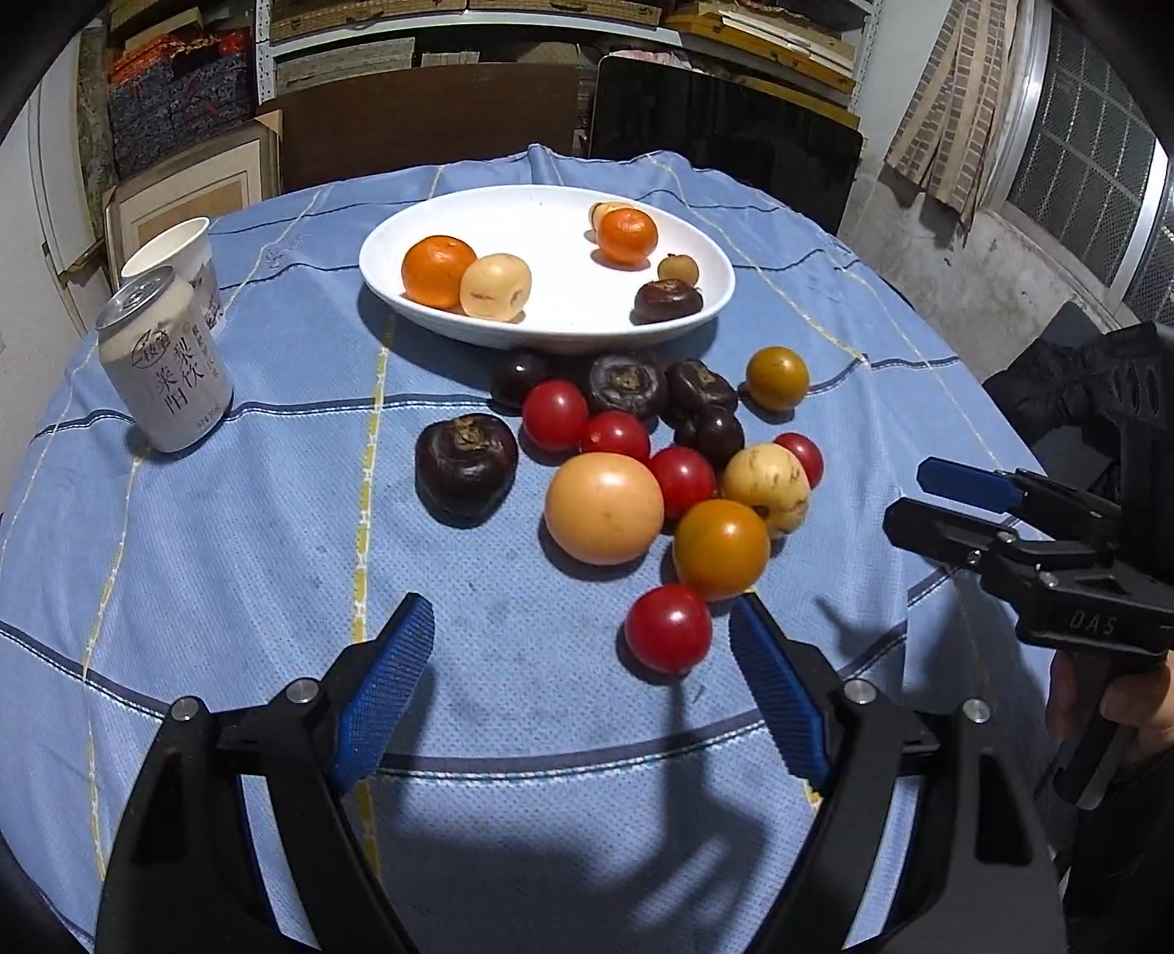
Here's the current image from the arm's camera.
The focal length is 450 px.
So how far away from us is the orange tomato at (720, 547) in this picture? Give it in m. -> It's 0.151 m away.
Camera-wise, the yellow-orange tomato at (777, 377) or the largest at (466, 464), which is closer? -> That's the largest.
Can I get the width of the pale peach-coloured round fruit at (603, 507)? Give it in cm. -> My estimate is 4.3 cm.
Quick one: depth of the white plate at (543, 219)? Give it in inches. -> It's roughly 13.8 in from the lens.
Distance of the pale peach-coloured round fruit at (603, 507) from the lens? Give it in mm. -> Somewhere near 155 mm.
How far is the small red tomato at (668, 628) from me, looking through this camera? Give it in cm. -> Looks like 13.8 cm.
